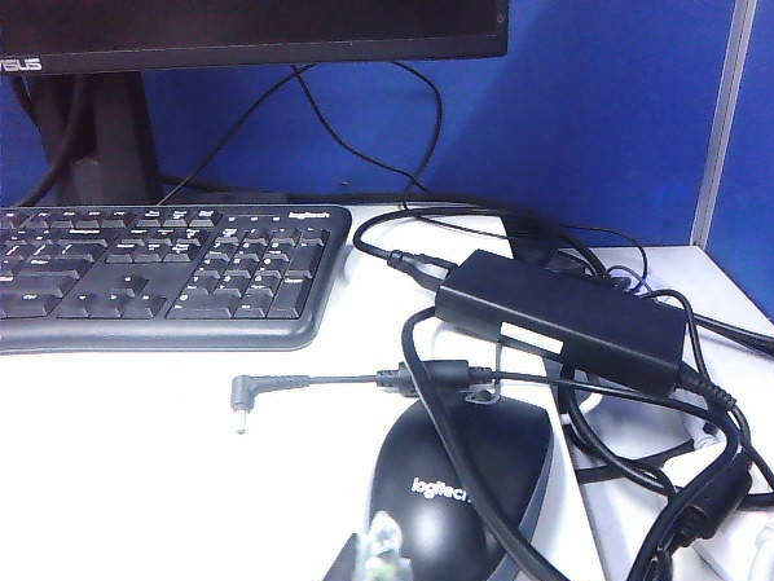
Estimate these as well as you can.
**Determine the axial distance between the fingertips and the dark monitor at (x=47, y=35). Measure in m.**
Something like 0.342 metres.

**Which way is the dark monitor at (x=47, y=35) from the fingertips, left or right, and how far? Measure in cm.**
Probably 23.7 centimetres to the left.

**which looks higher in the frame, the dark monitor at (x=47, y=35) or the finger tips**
In the frame, the dark monitor at (x=47, y=35) appears higher than the finger tips.

